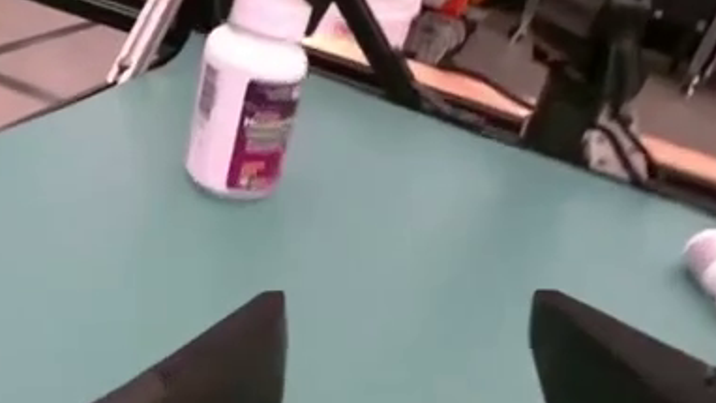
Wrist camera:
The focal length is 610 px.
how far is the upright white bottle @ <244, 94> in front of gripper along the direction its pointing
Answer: 25.6 centimetres
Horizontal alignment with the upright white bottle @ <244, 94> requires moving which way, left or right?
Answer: Left
